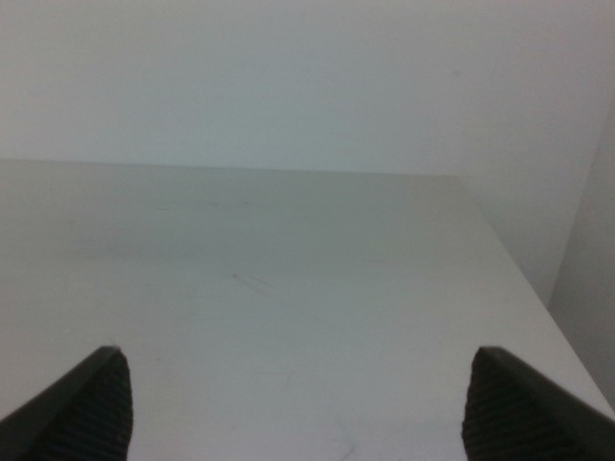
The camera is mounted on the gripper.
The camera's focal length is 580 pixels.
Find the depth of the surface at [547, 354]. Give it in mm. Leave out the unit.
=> 389
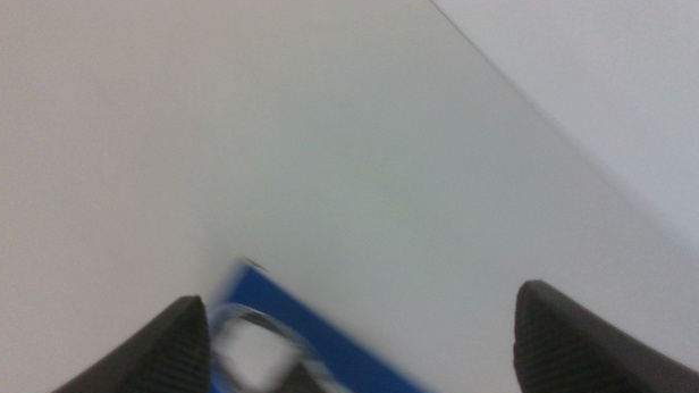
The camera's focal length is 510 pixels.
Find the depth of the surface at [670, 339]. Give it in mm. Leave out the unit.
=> 485
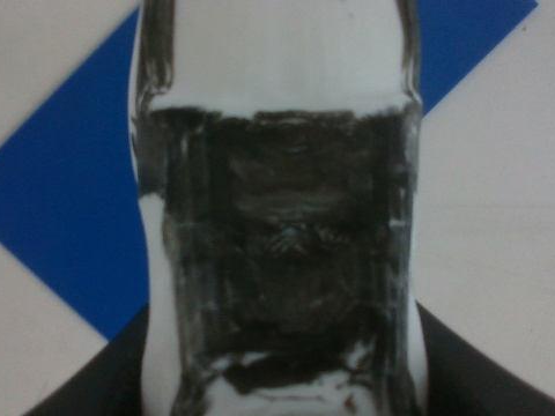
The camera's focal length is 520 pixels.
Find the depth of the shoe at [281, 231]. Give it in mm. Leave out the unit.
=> 74
